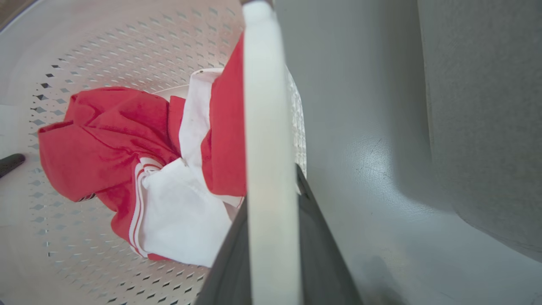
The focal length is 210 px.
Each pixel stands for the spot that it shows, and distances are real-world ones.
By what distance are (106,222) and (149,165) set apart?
124mm

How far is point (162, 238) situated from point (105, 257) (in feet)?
0.278

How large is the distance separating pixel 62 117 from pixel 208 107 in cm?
17.2

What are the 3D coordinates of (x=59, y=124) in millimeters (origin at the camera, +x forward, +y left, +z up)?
(178, 189, 25)

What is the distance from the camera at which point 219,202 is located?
168mm

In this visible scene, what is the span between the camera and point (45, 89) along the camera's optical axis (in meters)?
0.194

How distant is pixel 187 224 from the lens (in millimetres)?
174

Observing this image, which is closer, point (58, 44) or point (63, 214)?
point (58, 44)

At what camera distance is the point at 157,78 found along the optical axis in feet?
0.713

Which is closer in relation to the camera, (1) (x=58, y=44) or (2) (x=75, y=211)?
(1) (x=58, y=44)

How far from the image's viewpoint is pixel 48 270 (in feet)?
0.576

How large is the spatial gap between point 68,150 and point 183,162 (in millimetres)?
100

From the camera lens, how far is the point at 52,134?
0.548ft

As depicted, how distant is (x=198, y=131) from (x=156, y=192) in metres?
0.061

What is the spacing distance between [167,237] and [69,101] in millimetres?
179

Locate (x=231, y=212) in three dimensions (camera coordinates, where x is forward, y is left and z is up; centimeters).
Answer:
(16.8, 3.2, -4.9)

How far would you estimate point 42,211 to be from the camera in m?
0.201

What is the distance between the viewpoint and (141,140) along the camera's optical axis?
18.1 cm

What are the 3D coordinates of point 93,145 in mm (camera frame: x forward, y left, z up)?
(171, 150, 6)

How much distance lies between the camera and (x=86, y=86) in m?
0.207
